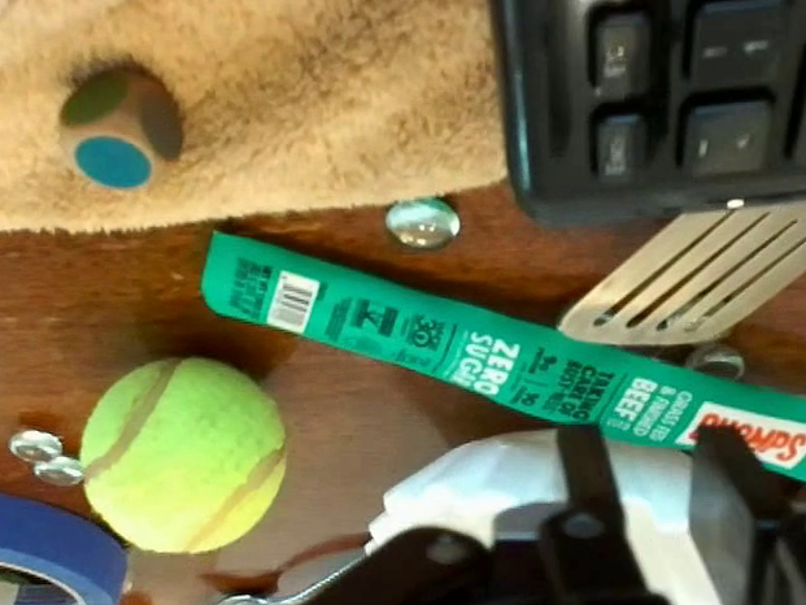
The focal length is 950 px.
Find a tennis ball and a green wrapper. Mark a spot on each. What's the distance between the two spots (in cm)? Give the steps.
Tennis ball: pixel (183, 455), depth ≈ 28.3 cm
Green wrapper: pixel (567, 370), depth ≈ 28.8 cm
Difference in the image plane ≈ 11.7 cm
Depth difference = 28.8 - 28.3 = 0.5 cm
Distance = √(difference in the image plane² + depth difference²) = √(11.7² + 0.5²) = 11.7 cm
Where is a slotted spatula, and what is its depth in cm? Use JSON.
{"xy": [719, 274], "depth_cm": 24.2}
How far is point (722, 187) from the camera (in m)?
0.17
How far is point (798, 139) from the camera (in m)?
0.16
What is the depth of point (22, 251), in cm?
27.3
